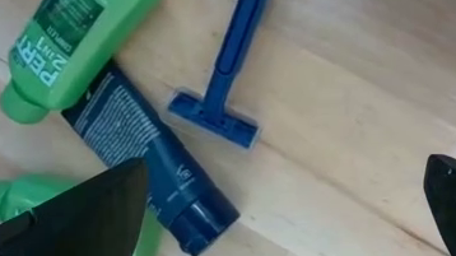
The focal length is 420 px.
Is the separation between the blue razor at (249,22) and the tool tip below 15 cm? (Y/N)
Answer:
Y
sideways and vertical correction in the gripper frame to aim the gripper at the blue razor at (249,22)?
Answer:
left 1.3 cm, up 3.1 cm
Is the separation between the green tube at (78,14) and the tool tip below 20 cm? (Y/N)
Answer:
Y
